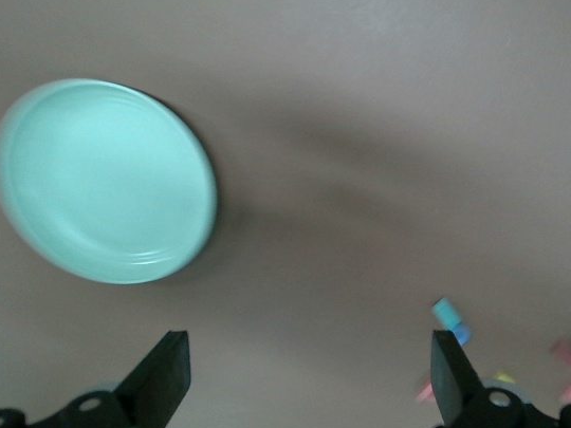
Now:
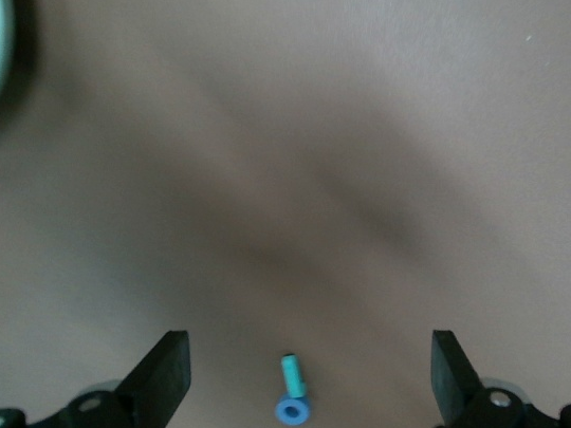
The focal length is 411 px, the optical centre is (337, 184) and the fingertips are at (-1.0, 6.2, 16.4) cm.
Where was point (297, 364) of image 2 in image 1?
[449, 302]
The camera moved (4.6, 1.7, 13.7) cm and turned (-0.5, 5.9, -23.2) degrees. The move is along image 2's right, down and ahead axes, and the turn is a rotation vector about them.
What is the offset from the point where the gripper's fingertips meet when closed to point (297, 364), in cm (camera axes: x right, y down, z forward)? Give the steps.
In image 1: (449, 302)
Lens distortion: small
With the camera's turn undone = (449, 302) rotated by (0.5, -5.9, 23.2) degrees = (352, 322)
Shift in x = 352 - 297 = 55 px
Pixels from centre = 352 - 337 = 15 px
Depth = (focal length * move right - pixels from centre * move ahead) / shift = (411 * 4.6 - 15 * 13.7) / 55 = (1890.6 - 205.5) / 55 = 1685.1 / 55 = 30.6 cm
Right of the camera = (x - centre x) * depth / focal length = (297 - 337) * 30.6 / 411 = -3.0 cm
Down from the camera = (y - centre y) * depth / focal length = (364 - 184) * 30.6 / 411 = 13.4 cm
From the fingertips = (right, down, depth) - fingertips = (-3.0, 13.4, 30.6) - (-1.0, 6.2, 16.4) = (-2.0, 7.2, 14.2) cm
If I closed now, would that point be between the fingertips? no
